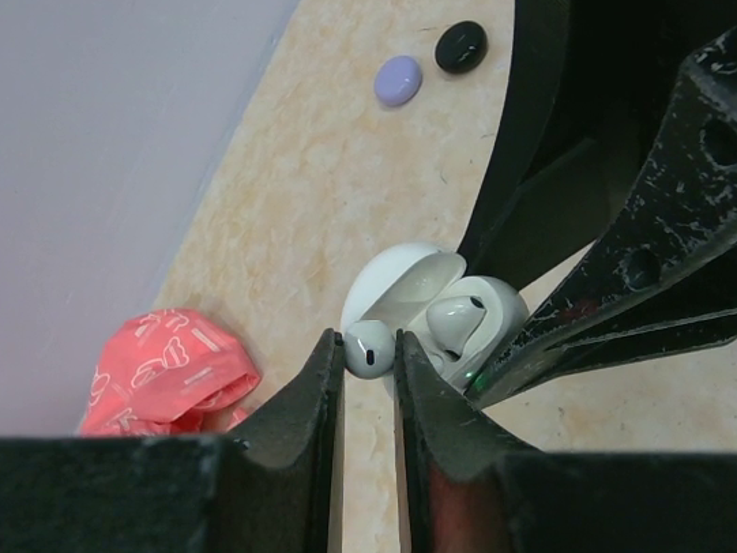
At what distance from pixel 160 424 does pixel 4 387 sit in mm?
272

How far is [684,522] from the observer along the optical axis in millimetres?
31

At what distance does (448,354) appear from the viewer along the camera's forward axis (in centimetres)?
14.9

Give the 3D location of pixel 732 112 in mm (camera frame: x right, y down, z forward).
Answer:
(50, -23, 73)

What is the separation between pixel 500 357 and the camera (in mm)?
143

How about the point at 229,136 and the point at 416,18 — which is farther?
the point at 229,136

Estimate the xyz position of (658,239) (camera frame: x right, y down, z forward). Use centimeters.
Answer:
(5.4, -0.7, 9.8)

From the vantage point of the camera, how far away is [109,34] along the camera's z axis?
0.561m

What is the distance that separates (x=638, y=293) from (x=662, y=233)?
0.050 ft

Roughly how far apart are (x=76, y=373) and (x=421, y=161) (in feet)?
1.652

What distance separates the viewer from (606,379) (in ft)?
1.100

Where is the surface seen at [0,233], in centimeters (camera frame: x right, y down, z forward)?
(-38.6, -4.5, 55.4)

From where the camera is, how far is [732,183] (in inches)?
3.10

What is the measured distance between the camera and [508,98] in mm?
128

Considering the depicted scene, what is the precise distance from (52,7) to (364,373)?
0.568 m

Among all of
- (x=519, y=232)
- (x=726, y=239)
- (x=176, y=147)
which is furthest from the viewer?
(x=176, y=147)

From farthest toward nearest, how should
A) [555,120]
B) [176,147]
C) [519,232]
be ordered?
1. [176,147]
2. [519,232]
3. [555,120]

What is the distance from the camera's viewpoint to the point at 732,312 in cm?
12.8

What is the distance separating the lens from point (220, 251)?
0.626 meters

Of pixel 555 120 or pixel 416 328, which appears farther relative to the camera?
pixel 416 328

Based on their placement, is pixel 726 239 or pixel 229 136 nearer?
pixel 726 239

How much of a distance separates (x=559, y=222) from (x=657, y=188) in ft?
0.183

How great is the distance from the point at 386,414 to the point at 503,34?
0.344m
